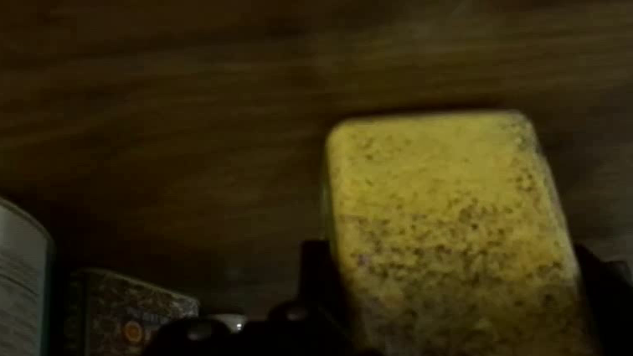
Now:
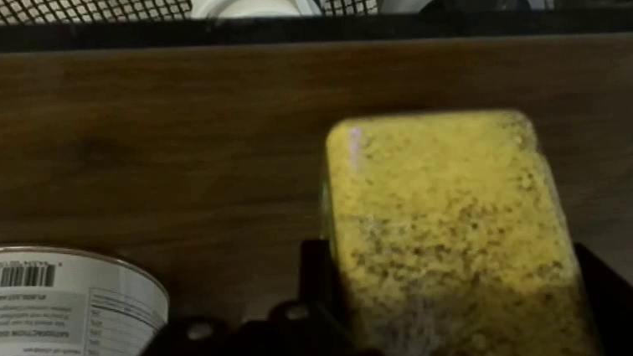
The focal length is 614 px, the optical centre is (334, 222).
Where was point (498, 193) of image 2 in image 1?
moved
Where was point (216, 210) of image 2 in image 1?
[57, 70]
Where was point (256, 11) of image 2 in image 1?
out of view
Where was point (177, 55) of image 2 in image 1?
out of view
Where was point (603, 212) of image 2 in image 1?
out of view
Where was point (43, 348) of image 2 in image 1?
out of view
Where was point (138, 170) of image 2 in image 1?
out of view
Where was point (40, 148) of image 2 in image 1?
out of view
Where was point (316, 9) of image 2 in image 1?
out of view
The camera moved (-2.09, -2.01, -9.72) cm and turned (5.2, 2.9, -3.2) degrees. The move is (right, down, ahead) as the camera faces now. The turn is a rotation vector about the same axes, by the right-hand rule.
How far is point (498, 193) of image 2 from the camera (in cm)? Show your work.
In image 1: it moved, so can't triangulate
Depth by eye ≈ 15.3 cm
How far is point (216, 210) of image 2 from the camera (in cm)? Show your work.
In image 1: (57, 70)
Lens distortion: small
Corrected for the turn = (57, 70) rotated by (-5.2, -2.9, 3.2) degrees = (32, 109)
Disparity in x = 32 − 216 = -184 px
Pixels from centre = 32 − 334 = -302 px
Depth = (focal length × move right − pixels from centre × move ahead) ÷ disparity = (614 × (-2.09) − (-302) × (-9.72)) ÷ (-184) = (-1283.26 − 2935.44) ÷ (-184) = -4218.7 ÷ (-184) = 22.9 cm
